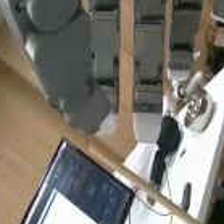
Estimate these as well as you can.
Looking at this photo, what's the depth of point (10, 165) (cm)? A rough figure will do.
Roughly 253 cm from the viewpoint.
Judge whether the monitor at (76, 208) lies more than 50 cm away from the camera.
Yep
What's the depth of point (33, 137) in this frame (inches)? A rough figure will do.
103 in or so.
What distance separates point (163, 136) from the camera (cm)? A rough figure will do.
Roughly 86 cm from the viewpoint.
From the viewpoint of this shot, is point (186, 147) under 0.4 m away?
Nope
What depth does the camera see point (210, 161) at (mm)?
541 mm or so.
